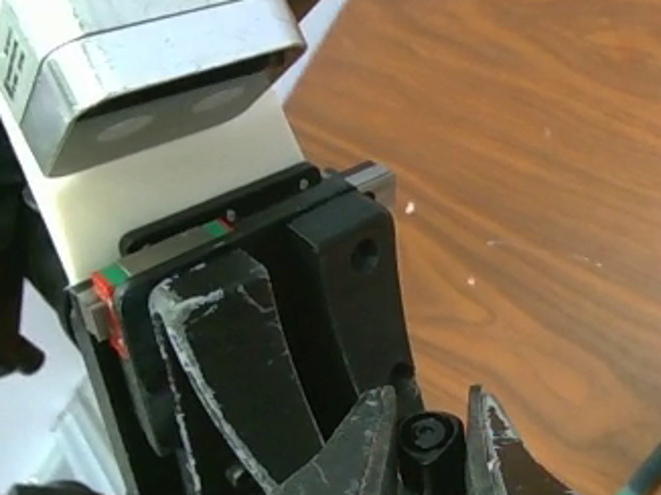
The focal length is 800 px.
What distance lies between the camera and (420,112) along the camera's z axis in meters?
0.58

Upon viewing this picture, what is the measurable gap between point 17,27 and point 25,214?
0.329 feet

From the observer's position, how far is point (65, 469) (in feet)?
2.38

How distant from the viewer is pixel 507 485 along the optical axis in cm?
9.3

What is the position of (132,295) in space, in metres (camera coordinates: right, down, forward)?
(-0.038, 0.010, 0.160)

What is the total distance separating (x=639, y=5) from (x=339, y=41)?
0.951 feet

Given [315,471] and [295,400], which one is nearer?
[315,471]

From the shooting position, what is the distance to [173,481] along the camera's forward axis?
0.680ft

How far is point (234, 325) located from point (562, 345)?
294 millimetres

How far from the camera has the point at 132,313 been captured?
0.16 m

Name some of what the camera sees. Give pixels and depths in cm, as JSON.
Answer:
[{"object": "dark cap", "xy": [426, 447], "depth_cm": 13.2}]

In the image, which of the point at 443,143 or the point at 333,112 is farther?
the point at 333,112

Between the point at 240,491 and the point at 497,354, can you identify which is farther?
the point at 497,354

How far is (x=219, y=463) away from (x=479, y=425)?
0.267ft

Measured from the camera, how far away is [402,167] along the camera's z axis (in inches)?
22.55

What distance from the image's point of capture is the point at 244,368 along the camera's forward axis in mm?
163

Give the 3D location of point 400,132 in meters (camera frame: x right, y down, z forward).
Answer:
(0.052, -0.083, 0.591)

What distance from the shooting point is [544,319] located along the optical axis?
43.0 cm
